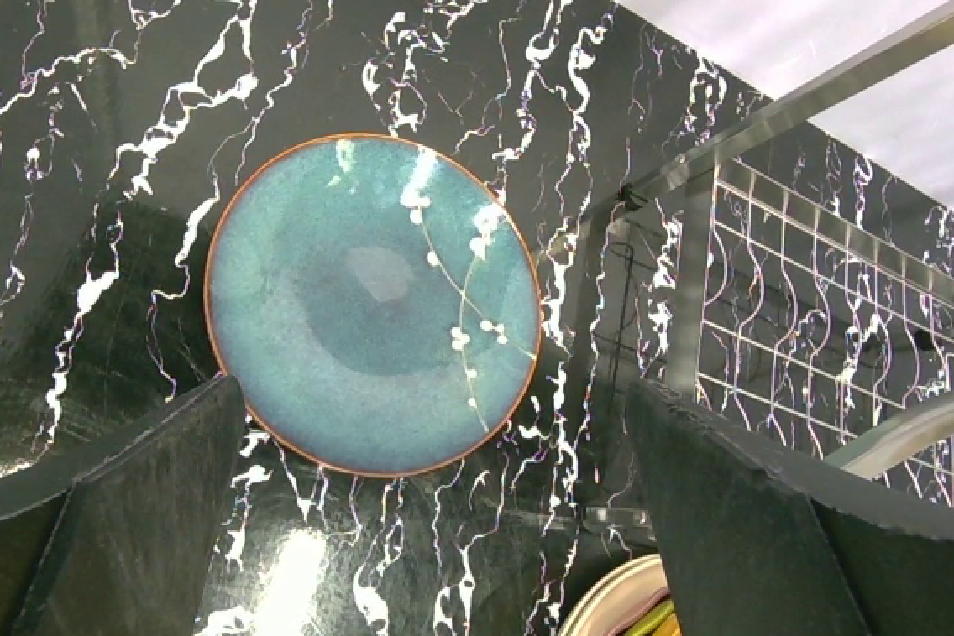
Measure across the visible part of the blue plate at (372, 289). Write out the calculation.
Actual span ≈ 21.2 cm
Opposite edges: (279, 156), (466, 453)
Span in the image = √((466 − 279)² + (453 − 156)²) = 351 px
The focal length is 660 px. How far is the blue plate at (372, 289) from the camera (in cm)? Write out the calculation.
Distance from the camera = focal length × actual span / span in the image = 660 × 21.2 / 351 = 39.9 cm
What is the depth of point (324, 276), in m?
0.409
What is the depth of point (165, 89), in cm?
40.3
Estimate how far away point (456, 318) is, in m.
0.438
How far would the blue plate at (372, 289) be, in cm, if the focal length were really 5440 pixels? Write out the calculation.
Distance from the camera = focal length × actual span / span in the image = 5440 × 21.2 / 351 = 328.6 cm
